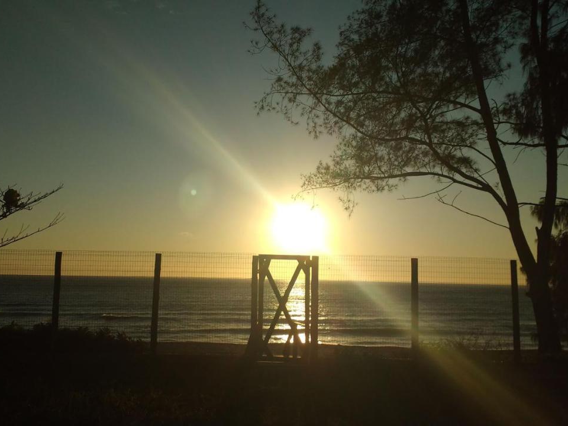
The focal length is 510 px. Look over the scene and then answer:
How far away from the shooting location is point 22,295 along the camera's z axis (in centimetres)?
5078

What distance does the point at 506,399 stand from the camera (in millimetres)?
7778

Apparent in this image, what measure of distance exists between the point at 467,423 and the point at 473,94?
824 centimetres

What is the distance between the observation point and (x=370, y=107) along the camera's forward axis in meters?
12.2

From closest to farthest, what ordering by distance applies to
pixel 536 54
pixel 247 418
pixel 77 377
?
pixel 247 418
pixel 77 377
pixel 536 54

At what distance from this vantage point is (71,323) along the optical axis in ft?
77.4

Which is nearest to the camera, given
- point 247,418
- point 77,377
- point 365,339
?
point 247,418

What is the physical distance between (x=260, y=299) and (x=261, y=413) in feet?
11.2

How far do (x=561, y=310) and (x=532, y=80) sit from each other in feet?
17.5

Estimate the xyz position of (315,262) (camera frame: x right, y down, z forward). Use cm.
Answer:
(60, 95, 982)

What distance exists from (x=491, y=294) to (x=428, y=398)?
224 feet

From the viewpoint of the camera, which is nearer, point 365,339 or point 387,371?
point 387,371

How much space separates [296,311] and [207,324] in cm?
1802

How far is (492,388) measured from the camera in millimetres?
8275

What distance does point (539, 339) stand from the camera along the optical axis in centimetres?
1141

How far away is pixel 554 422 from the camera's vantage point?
6808 mm

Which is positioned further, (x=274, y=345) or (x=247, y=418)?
(x=274, y=345)

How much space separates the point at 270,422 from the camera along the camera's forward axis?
6085mm

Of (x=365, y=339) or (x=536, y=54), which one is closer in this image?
(x=536, y=54)

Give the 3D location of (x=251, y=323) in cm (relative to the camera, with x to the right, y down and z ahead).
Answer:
(-60, 204, 936)

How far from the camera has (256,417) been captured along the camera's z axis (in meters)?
6.25

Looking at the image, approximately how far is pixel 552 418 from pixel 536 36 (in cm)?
846

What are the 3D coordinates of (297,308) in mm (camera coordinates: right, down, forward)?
(1267, 8980, 48263)
